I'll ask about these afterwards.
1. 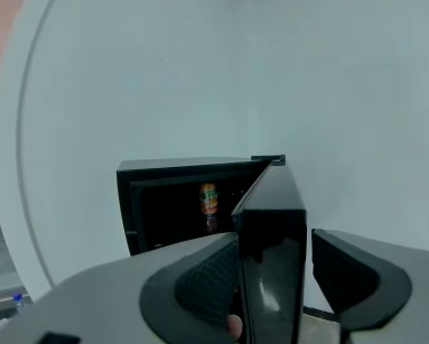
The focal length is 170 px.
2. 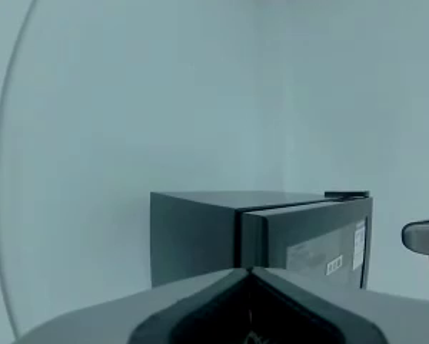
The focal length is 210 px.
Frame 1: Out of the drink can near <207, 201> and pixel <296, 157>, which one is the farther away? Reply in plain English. I'd go with pixel <296, 157>.
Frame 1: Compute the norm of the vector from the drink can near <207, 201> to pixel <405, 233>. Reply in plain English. Just about 0.824 m.
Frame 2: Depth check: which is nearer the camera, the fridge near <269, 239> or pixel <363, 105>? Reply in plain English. The fridge near <269, 239> is nearer.
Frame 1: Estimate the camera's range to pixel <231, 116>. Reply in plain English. Its depth is about 0.923 m.
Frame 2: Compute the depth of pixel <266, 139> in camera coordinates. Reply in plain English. Depth: 0.950 m.
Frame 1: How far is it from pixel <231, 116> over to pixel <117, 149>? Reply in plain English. Approximately 0.593 m.
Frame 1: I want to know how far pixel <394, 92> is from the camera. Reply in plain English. Roughly 0.362 m from the viewpoint.
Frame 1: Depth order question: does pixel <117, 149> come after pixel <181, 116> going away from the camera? no
